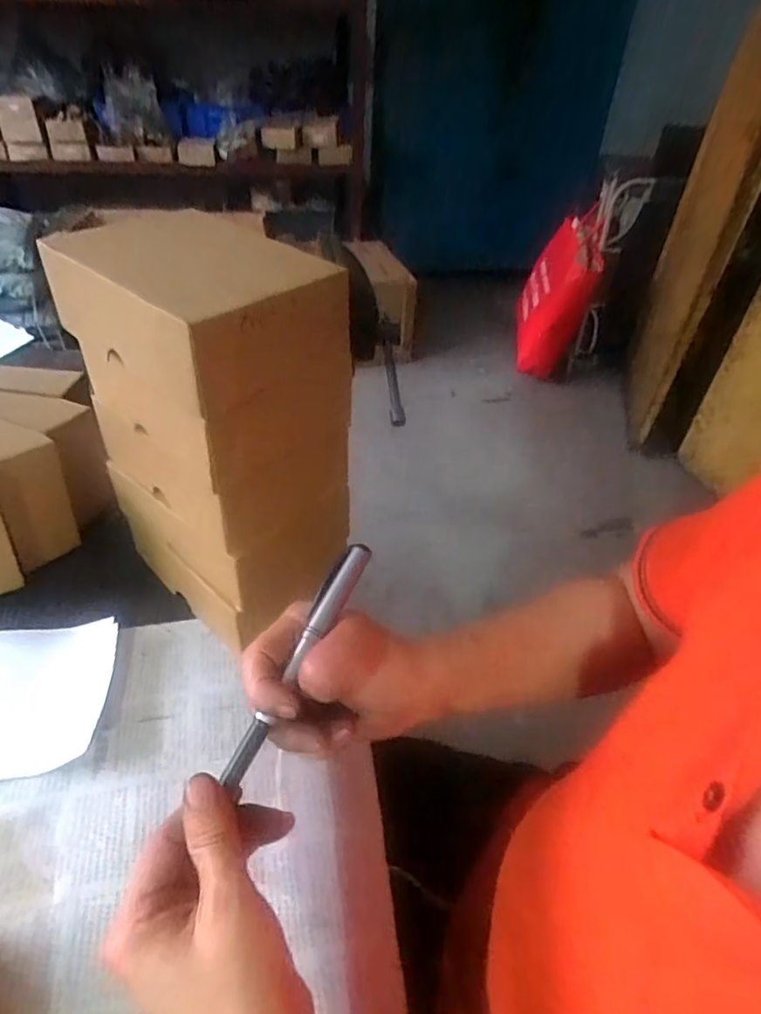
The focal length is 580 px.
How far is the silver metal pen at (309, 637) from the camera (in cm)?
30.2
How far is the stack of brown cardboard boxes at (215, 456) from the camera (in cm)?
43.9
